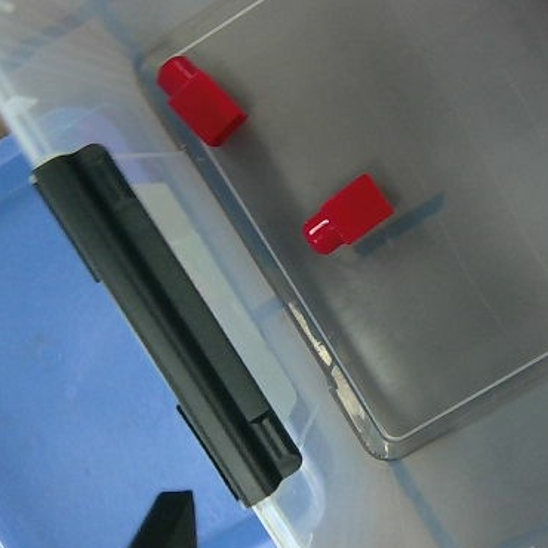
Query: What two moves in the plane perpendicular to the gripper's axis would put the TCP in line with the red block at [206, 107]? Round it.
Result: left: 11 cm; up: 12 cm
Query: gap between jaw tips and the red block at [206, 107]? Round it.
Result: 33 cm
